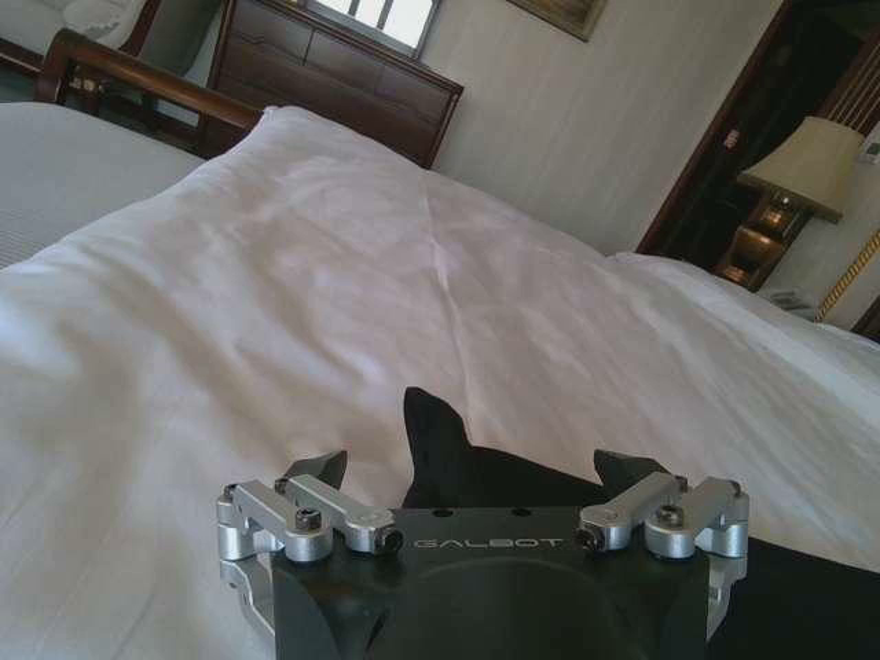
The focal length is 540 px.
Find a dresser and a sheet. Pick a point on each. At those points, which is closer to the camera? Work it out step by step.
Dresser: pixel (282, 54), depth ≈ 255.4 cm
Sheet: pixel (239, 323), depth ≈ 34.9 cm
Compare the depths: 34.9 < 255.4
Closer to the camera: sheet
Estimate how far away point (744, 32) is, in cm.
315.3
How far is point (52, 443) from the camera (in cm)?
20.5
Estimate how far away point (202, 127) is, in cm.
266.5
